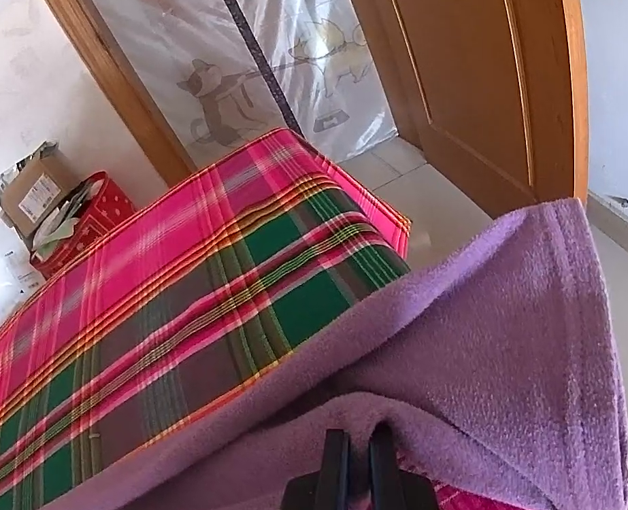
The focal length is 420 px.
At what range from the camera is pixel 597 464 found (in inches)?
3.26

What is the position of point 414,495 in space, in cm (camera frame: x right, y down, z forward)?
(2.0, 4.9, 7.4)

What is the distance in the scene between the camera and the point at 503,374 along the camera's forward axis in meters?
0.11

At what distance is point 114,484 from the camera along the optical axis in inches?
5.63

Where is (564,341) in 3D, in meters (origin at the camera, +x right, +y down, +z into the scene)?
(0.072, 0.023, 0.103)

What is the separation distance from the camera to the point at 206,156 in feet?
4.85

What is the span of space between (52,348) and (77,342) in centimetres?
4.1

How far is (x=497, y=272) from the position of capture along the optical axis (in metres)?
0.12

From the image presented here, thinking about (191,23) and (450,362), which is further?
(191,23)

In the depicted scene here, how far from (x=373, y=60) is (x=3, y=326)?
145.2cm

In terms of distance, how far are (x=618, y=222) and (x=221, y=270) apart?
1028 mm

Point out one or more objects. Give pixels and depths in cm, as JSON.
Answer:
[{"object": "plaid bed", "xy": [160, 330], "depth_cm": 24.4}, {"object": "wooden door", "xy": [466, 24], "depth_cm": 74.9}, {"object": "purple cloth", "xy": [500, 344], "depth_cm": 11.3}, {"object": "cardboard box", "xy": [37, 188], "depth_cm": 95.8}]

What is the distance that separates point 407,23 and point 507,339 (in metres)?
1.14

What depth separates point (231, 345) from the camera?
0.21 m

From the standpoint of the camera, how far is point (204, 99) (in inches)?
54.22

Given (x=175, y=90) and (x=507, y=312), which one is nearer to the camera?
(x=507, y=312)

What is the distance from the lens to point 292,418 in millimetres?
133

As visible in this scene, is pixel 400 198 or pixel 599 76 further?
pixel 400 198
